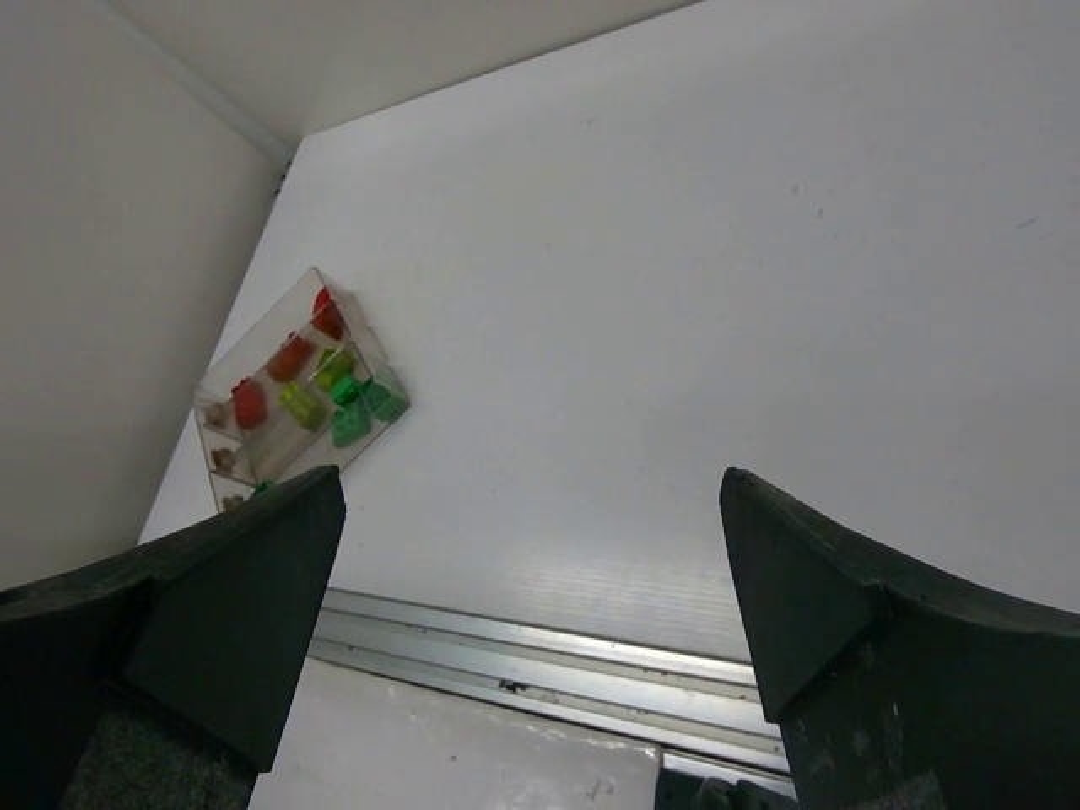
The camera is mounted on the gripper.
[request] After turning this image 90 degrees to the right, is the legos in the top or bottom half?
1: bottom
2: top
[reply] 2
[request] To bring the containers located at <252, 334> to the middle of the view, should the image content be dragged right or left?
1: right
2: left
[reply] 1
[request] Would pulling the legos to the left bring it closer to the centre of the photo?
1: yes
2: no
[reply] 2
